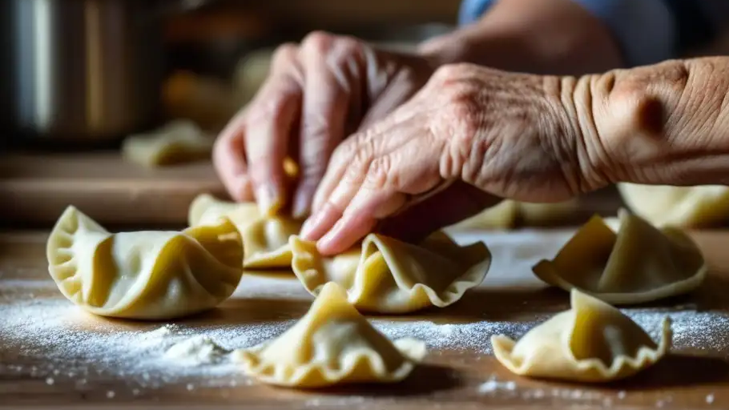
Input: I need the length of the folded dumpling near (396, 271). [millimetres] Answer in JSON.
Output: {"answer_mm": 85}
